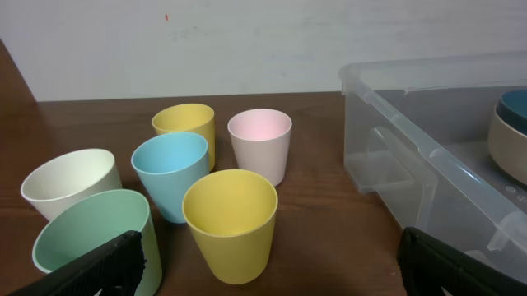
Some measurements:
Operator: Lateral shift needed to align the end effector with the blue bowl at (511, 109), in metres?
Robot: right 0.270
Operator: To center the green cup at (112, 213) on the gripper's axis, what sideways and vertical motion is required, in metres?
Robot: left 0.133, down 0.081
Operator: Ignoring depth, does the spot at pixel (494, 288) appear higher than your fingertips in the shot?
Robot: no
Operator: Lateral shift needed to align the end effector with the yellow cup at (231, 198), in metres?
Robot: left 0.031
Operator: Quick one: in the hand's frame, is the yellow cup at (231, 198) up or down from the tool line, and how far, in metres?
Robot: down 0.081
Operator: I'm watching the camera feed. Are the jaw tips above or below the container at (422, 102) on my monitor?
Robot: below
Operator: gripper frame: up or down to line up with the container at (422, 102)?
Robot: down
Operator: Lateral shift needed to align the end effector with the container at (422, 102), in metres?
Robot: right 0.208
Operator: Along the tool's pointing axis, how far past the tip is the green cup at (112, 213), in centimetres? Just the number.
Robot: 11.3
